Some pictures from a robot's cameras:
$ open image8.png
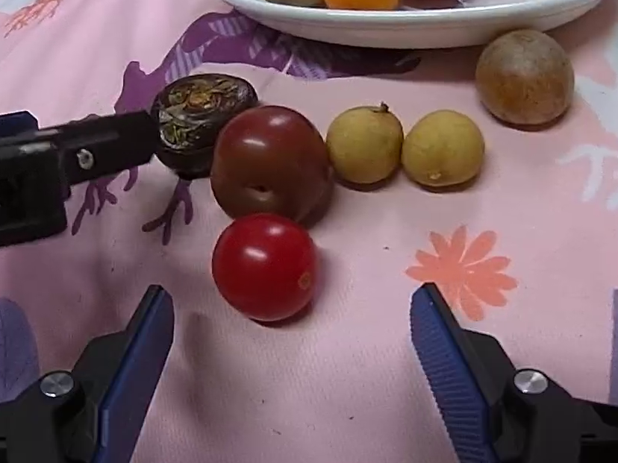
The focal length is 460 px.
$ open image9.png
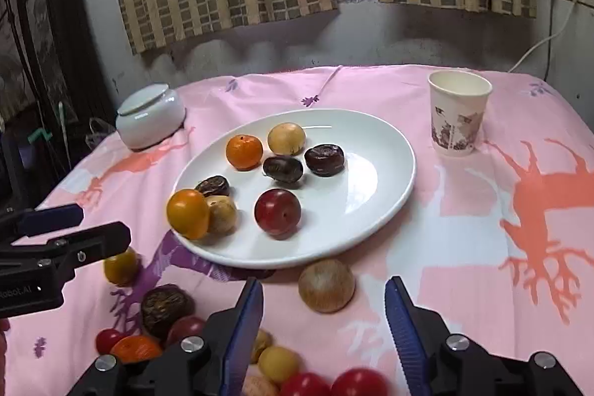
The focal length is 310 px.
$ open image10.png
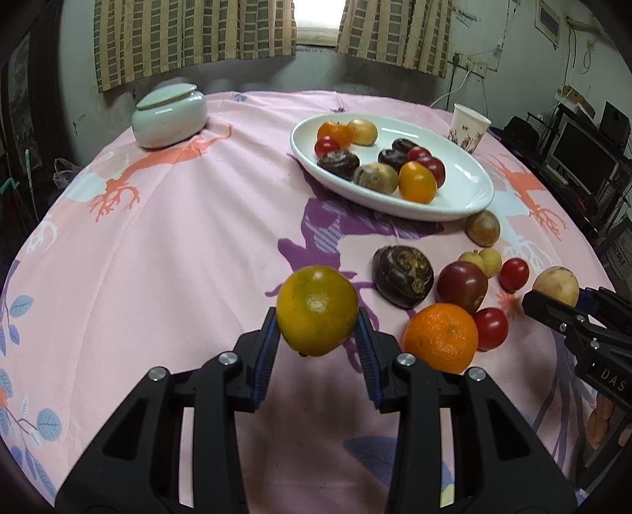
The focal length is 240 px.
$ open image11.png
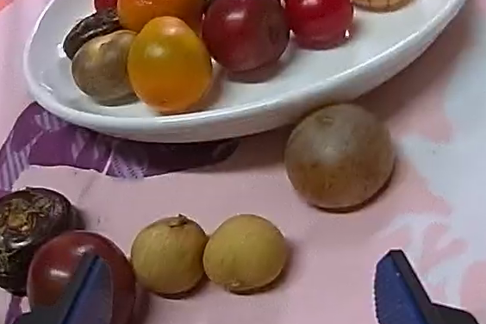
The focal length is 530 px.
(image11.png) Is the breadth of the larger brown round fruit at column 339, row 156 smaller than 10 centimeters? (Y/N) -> Y
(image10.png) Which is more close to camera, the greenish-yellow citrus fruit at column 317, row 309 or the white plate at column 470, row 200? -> It looks like the greenish-yellow citrus fruit is nearer.
